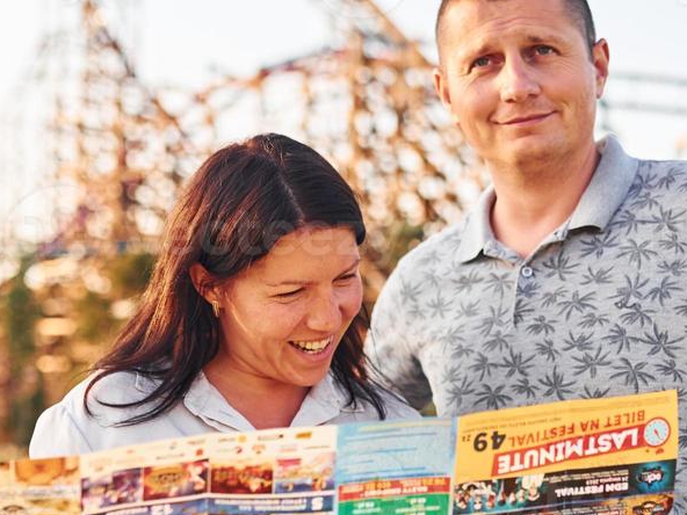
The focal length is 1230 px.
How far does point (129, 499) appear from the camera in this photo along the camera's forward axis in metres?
1.42

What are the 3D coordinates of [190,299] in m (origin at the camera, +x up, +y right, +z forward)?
(-0.06, -0.22, 1.84)

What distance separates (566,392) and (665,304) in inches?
8.2

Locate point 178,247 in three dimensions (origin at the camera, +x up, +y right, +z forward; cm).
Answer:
(1, -24, 182)

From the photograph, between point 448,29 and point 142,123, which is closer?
point 448,29

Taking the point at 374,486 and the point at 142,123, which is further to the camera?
the point at 142,123

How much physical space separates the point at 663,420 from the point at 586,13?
2.64 ft

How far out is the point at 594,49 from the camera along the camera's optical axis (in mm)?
2125

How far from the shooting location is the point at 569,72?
1.98 metres

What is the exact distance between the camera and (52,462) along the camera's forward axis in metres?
1.38

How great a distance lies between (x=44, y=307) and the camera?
47.8 feet

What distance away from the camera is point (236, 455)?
4.72 ft

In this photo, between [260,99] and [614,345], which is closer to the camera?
[614,345]

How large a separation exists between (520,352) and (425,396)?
457mm

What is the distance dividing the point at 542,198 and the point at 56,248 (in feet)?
46.6

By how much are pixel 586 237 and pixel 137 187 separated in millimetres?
14225

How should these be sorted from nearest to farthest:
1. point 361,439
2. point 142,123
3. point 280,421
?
point 361,439
point 280,421
point 142,123

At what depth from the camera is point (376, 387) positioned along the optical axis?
76.9 inches

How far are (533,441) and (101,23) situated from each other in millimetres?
14405

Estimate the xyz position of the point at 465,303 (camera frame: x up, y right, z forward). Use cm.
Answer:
(-8, 21, 206)

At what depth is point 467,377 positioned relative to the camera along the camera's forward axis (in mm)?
1998

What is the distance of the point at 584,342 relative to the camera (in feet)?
6.28

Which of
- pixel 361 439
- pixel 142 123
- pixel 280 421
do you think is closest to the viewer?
pixel 361 439
